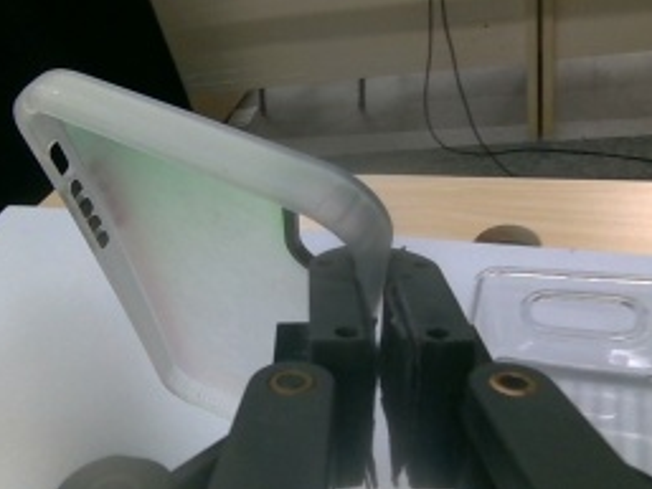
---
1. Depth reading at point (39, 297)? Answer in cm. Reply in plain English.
That's 48 centimetres.
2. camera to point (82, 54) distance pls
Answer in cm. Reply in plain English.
Looks like 121 centimetres.
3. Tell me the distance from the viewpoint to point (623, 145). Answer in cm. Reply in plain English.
The depth is 150 centimetres.
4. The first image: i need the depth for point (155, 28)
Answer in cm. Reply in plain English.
The depth is 131 centimetres.
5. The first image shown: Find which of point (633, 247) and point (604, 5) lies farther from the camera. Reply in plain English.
Point (604, 5) lies farther out.
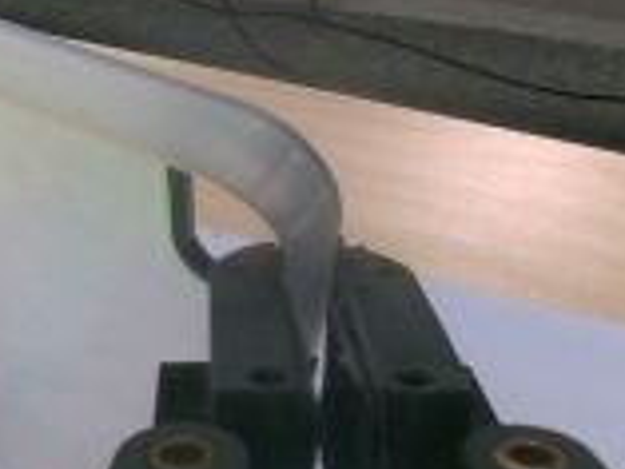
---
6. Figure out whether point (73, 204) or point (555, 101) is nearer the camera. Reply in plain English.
Point (73, 204), it seems.
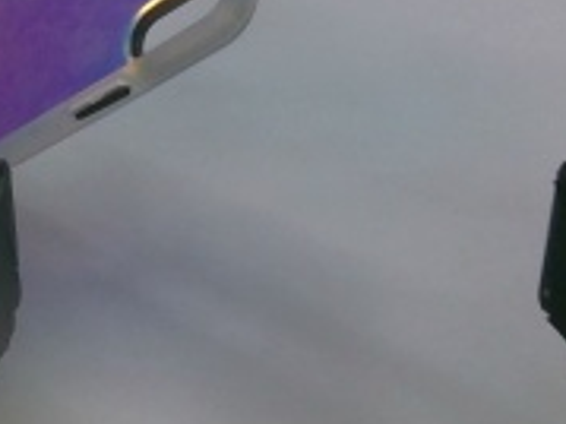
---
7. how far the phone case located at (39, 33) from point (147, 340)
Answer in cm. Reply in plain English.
My estimate is 10 centimetres.
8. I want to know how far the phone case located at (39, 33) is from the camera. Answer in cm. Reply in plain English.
It's about 17 centimetres away.
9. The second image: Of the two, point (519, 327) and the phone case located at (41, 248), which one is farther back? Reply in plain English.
Point (519, 327).
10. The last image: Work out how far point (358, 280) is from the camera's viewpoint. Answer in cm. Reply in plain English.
22 centimetres, roughly.
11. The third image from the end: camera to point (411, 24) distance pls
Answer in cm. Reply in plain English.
About 141 centimetres from the camera.
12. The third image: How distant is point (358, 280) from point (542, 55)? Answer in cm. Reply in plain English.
Around 12 centimetres.
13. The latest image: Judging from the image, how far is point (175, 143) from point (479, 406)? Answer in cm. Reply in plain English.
Roughly 14 centimetres.
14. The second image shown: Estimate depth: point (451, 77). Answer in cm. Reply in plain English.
Roughly 147 centimetres.
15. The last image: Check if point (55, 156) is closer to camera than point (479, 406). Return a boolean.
false
